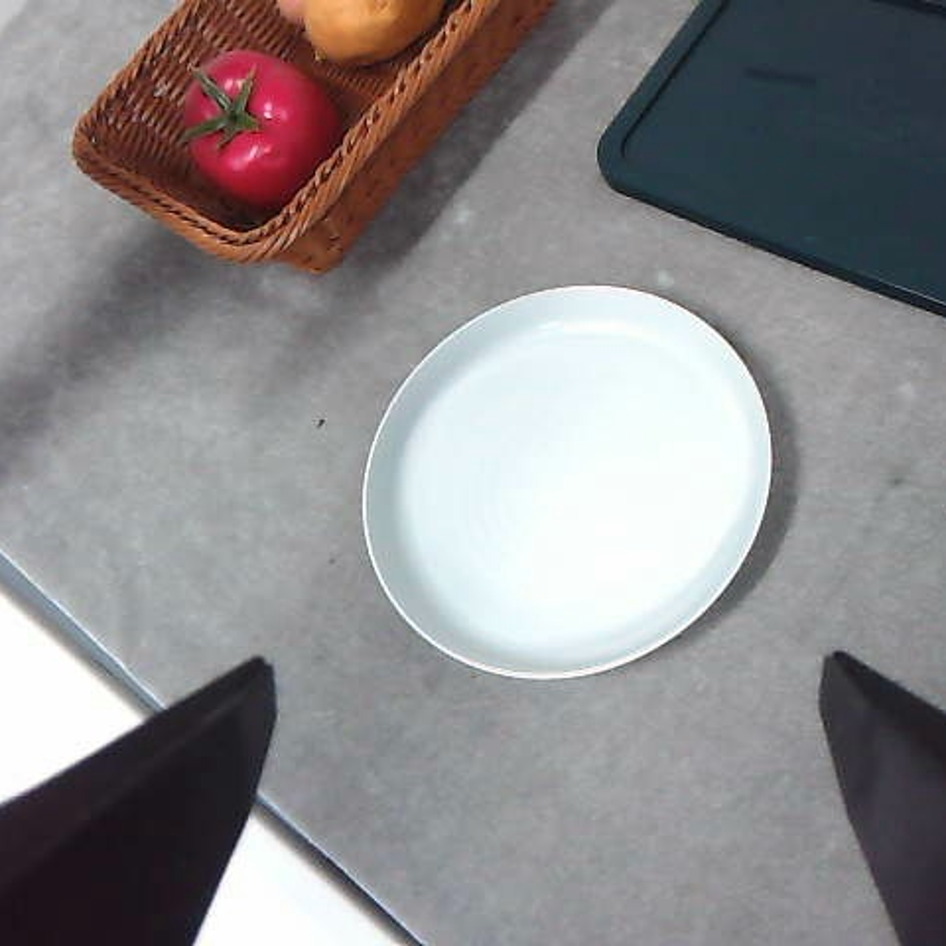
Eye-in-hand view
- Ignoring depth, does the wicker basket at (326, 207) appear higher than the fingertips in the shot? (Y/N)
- Y
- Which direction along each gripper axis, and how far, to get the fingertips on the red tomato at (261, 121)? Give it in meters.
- left by 0.146 meters, up by 0.073 meters and forward by 0.384 meters
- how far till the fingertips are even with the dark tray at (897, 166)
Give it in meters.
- ~0.334 meters
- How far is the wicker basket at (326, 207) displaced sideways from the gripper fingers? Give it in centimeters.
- left by 11.0 centimeters
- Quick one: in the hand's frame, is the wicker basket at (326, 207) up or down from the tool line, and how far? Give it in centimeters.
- up by 3.4 centimeters
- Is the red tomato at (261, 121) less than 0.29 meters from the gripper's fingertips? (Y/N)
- N
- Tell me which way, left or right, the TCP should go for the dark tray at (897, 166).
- right
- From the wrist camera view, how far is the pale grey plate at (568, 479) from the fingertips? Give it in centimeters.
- ~28.2 centimeters
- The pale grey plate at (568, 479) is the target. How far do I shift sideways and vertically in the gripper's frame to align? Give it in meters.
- right by 0.009 meters and down by 0.078 meters
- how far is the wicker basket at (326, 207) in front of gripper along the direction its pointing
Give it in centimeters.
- ~35.4 centimeters
